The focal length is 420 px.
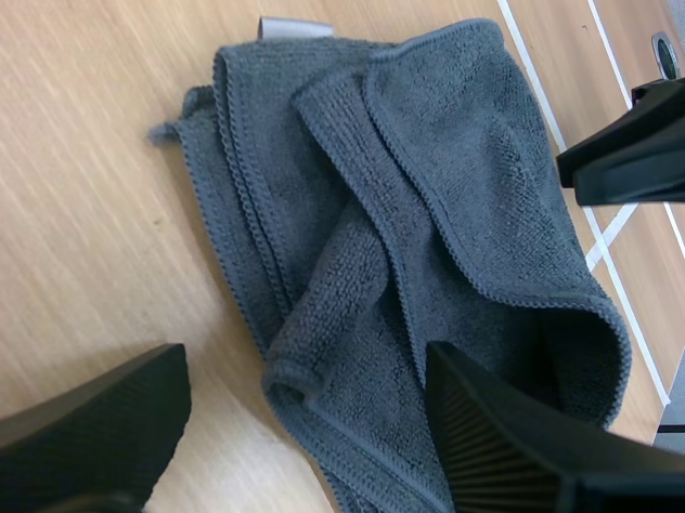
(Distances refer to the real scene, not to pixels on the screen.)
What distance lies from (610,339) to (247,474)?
0.133 metres

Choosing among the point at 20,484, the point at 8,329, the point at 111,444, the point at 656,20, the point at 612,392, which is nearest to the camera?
the point at 20,484

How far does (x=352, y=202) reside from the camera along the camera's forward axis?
141 millimetres

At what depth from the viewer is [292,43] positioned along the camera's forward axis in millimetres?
139

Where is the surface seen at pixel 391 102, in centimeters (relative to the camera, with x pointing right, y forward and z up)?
(1.8, 15.2, 5.6)

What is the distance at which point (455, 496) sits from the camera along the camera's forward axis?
3.55 inches

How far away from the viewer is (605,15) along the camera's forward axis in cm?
38.8

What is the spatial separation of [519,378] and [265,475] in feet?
0.366

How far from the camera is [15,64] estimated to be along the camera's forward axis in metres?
0.112

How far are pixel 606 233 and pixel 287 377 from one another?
0.980ft

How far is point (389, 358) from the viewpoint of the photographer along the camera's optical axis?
0.154 meters

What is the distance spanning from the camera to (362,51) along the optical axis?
15.1 centimetres

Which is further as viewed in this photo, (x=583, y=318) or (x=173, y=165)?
(x=583, y=318)

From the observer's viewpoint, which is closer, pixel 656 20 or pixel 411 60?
pixel 411 60

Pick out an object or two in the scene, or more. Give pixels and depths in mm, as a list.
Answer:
- pale tag (294,28): 151 mm

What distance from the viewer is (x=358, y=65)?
0.478 feet

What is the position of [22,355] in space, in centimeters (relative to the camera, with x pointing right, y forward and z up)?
(-7.8, 10.3, -2.4)

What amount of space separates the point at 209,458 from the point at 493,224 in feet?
0.430
